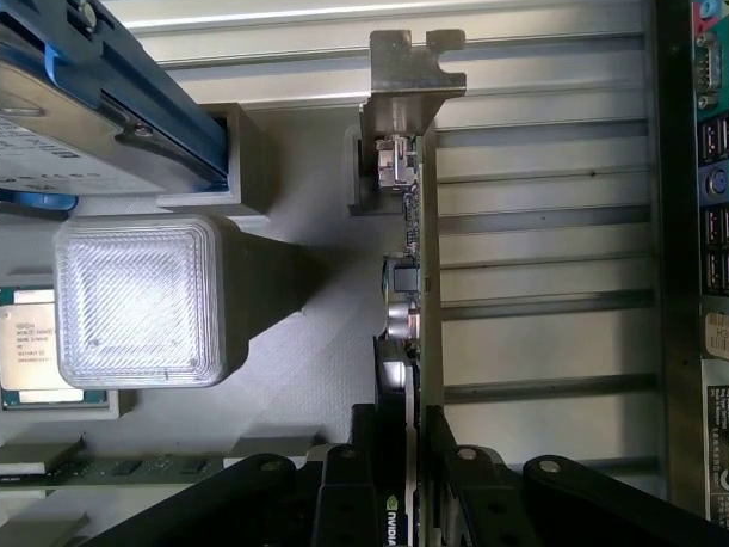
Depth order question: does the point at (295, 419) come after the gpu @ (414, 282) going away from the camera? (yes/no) Yes.
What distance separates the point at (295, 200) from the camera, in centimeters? 21.1cm.
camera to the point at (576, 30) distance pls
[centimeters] 21.1cm.
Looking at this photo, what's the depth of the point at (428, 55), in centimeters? 11.3cm.
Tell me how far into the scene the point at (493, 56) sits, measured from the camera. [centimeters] 21.3cm.
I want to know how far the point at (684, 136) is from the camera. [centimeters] 19.1cm.
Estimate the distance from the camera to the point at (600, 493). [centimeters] 9.4cm.
